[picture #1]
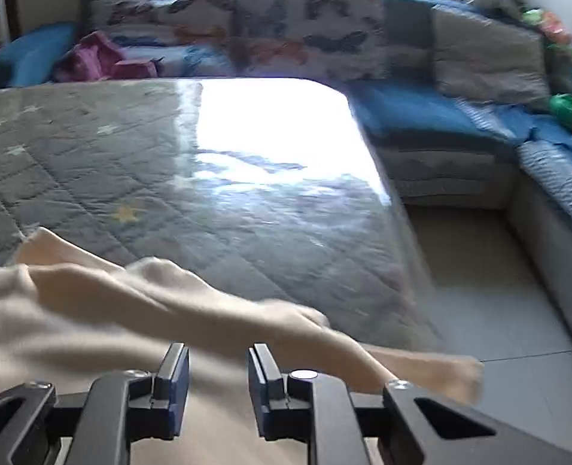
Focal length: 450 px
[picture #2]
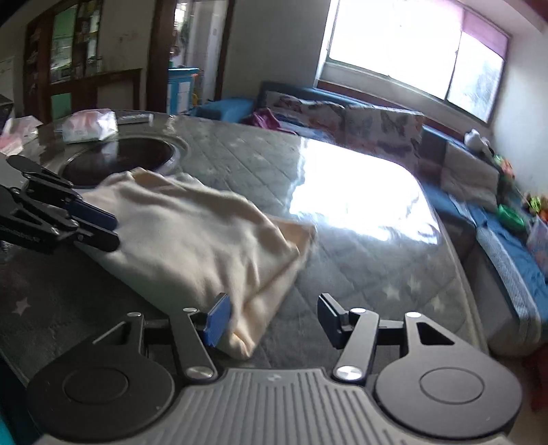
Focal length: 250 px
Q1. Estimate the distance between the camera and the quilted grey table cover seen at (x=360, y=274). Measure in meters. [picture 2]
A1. ~0.26 m

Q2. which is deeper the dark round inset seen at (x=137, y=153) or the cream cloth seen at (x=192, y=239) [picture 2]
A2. The dark round inset

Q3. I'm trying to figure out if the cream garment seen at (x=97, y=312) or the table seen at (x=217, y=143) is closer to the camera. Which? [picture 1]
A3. The cream garment

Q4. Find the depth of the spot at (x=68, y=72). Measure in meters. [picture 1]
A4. ~1.38 m

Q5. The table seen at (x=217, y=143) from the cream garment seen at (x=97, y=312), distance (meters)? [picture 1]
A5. ~0.25 m

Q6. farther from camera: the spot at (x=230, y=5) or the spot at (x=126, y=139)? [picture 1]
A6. The spot at (x=230, y=5)

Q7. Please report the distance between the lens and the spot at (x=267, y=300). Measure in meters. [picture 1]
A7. ~0.26 m

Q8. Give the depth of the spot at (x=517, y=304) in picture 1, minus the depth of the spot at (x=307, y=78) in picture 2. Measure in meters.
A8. -0.50 m

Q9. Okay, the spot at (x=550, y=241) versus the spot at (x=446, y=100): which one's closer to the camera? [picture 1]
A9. The spot at (x=550, y=241)

